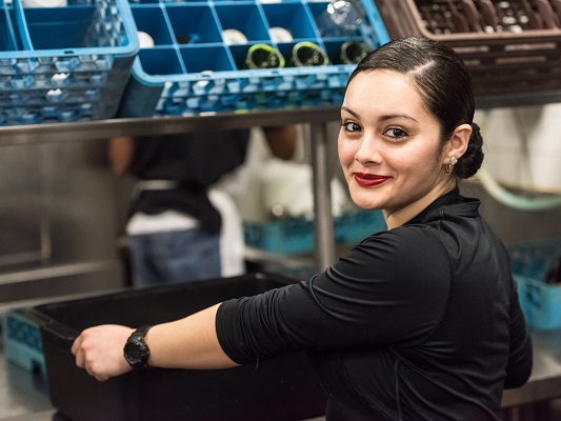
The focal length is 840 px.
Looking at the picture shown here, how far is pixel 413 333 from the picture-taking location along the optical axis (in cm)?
127

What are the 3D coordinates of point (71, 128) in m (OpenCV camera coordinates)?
(-0.41, -0.16, 1.62)

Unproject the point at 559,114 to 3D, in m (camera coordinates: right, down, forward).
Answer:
(1.01, -0.35, 3.04)

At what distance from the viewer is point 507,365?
5.30ft

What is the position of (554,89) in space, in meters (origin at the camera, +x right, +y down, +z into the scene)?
(0.68, -0.30, 2.08)

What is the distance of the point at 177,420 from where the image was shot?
1.50 metres

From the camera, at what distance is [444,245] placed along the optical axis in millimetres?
1273

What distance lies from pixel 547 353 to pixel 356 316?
88 centimetres

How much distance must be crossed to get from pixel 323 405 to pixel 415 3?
906mm

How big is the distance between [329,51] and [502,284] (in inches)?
28.1

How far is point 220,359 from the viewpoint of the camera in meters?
1.34

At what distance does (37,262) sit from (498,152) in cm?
204

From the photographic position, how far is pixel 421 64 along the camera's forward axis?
51.5 inches

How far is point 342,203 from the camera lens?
3496mm

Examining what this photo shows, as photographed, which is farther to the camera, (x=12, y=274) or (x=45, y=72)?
(x=12, y=274)

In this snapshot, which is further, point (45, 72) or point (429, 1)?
point (429, 1)

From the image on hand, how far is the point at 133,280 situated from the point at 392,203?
260cm

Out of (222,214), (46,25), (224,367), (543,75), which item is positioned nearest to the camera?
(224,367)

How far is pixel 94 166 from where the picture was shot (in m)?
3.87

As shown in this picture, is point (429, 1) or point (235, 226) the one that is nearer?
point (429, 1)

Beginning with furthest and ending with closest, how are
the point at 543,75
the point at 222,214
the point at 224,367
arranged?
1. the point at 222,214
2. the point at 543,75
3. the point at 224,367

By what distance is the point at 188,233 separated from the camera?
3.23 meters

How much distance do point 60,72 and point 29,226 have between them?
2.42 m
